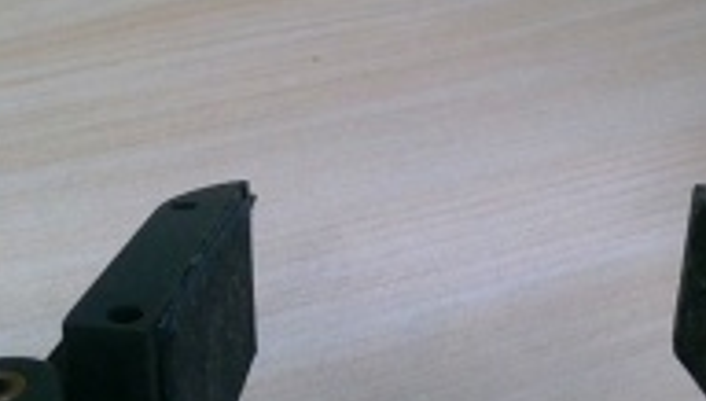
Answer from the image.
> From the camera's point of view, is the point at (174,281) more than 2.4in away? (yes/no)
Yes.
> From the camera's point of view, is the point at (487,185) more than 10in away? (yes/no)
No.
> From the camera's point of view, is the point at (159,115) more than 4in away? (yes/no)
Yes.
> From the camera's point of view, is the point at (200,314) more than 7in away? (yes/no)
No.
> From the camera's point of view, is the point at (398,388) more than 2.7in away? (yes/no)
Yes.
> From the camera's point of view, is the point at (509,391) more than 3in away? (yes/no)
Yes.
